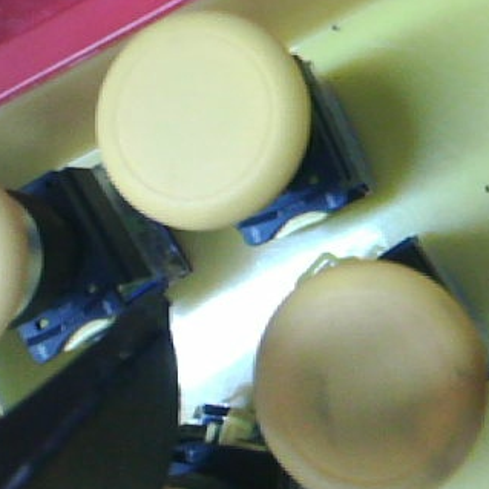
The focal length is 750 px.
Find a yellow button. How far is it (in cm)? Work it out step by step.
Pixel: (204, 105)
Endpoints: (203, 13), (203, 229)
Apparent size = 229 − 13 = 216 px
Actual size ≈ 3.8 cm
Distance = focal length × actual size ÷ apparent size = 750 × 3.8 ÷ 216 = 13.2 cm
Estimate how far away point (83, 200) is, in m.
0.177
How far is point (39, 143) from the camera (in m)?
0.206
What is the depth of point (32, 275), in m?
0.147
